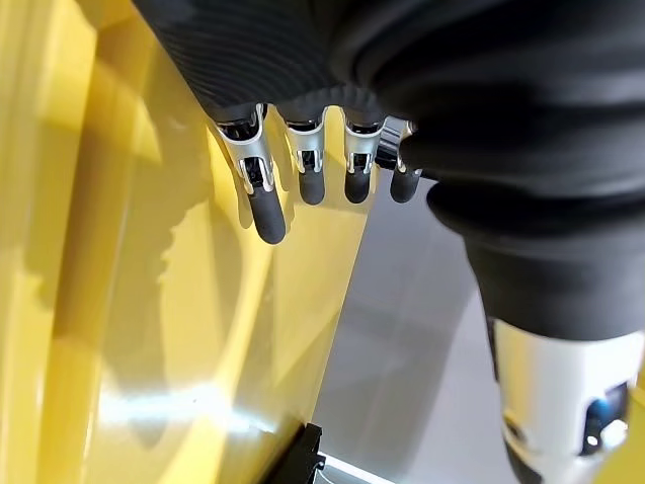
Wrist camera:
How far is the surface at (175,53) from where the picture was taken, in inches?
3.2 inches.
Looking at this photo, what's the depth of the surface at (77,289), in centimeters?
10.1 centimeters.
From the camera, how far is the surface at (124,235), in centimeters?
10.4 centimeters.
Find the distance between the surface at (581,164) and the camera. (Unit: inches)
1.7 inches.
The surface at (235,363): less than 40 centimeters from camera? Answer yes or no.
Yes.
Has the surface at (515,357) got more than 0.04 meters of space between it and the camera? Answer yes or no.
Yes.
